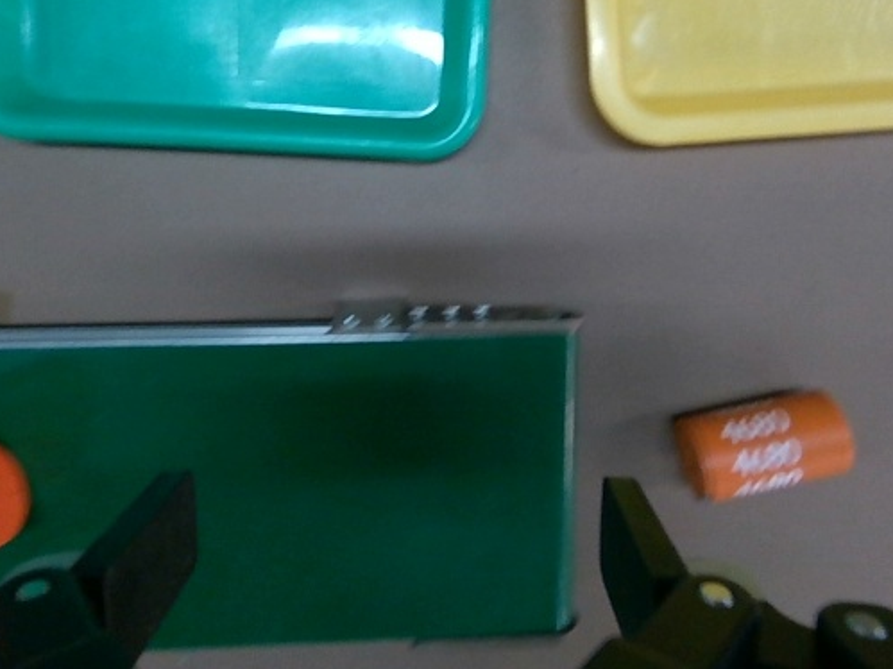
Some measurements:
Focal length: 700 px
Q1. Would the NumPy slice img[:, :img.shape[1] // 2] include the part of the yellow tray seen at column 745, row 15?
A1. no

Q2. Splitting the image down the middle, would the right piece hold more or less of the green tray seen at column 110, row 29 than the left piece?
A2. less

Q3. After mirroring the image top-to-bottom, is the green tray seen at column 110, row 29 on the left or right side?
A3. left

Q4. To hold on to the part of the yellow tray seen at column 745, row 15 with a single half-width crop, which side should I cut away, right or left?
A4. left

